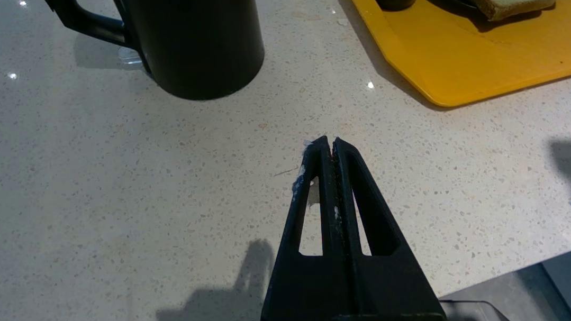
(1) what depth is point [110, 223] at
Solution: Approximately 12 inches.
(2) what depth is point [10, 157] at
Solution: Approximately 14 inches.
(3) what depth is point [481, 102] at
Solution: Approximately 15 inches.
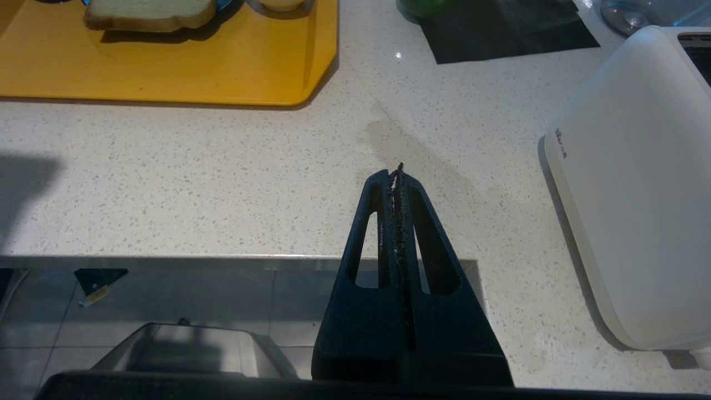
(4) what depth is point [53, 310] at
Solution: Approximately 43 inches.
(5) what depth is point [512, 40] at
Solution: Approximately 19 inches.
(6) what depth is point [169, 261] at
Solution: Approximately 13 inches.
